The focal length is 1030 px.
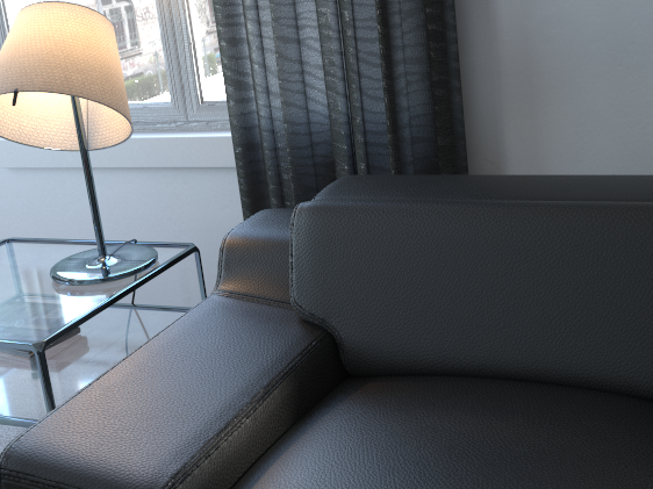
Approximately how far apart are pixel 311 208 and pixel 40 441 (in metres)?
0.64

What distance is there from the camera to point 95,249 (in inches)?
97.6

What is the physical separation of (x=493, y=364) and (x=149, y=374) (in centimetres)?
58

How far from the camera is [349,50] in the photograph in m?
2.34

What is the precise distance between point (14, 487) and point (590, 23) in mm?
1510

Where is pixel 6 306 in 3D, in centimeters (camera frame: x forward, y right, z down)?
(223, -68, 13)

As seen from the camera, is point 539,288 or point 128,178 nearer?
point 539,288

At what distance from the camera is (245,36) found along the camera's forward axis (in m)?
2.51

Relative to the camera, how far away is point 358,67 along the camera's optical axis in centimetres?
235

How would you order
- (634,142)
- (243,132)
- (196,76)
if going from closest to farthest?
(634,142) < (243,132) < (196,76)

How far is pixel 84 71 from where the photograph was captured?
2073 mm

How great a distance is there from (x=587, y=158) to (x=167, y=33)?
3.79 ft

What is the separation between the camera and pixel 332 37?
238 centimetres

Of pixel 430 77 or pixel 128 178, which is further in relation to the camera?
pixel 128 178

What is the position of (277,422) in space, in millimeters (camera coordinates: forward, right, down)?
(1705, -80, 289)

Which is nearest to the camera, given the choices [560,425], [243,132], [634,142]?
[560,425]

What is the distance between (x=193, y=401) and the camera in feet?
5.46

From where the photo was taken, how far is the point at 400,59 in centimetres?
233

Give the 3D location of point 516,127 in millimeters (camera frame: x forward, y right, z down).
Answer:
(2388, 446, -275)

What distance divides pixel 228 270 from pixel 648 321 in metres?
0.84

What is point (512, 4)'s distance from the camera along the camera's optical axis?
2.30 meters

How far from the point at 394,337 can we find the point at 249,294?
0.34 meters
